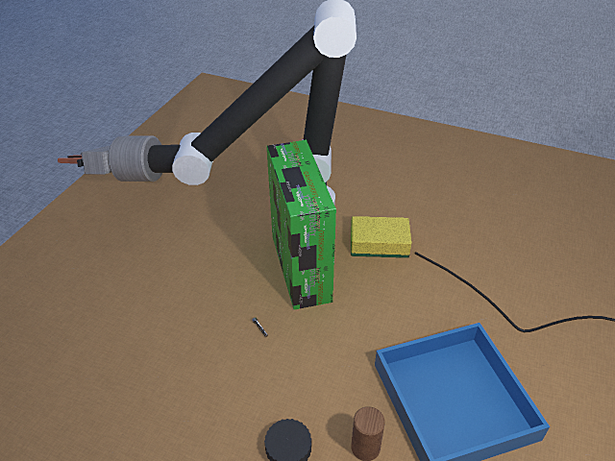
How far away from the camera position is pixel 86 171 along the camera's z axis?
0.911m

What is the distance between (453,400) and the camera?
741 mm

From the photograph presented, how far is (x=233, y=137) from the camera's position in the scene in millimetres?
864

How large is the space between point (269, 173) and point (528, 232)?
0.455 meters

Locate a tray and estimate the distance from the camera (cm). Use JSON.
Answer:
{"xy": [458, 397], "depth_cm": 74.5}

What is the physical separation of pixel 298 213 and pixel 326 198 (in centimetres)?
4.7

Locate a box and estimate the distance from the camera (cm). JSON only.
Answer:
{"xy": [302, 223], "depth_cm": 73.9}

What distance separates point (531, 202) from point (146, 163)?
670 mm

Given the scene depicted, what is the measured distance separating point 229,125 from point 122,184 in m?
0.333

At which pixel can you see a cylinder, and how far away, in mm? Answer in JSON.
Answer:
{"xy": [367, 433], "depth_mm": 642}

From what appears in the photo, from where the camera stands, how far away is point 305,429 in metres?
0.697

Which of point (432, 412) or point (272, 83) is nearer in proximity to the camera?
point (432, 412)

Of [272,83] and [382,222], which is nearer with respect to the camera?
[272,83]

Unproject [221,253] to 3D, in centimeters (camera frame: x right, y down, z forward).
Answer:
(-14.2, 3.7, 94.3)

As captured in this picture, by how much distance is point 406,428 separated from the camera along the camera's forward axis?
708 millimetres

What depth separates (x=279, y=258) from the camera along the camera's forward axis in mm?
927

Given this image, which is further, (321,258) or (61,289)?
(61,289)

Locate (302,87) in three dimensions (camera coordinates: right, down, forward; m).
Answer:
(-0.027, -0.714, 2.868)

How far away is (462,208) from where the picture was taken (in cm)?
102.0

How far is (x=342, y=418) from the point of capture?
2.386ft

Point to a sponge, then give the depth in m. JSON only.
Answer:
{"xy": [381, 237], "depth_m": 0.917}
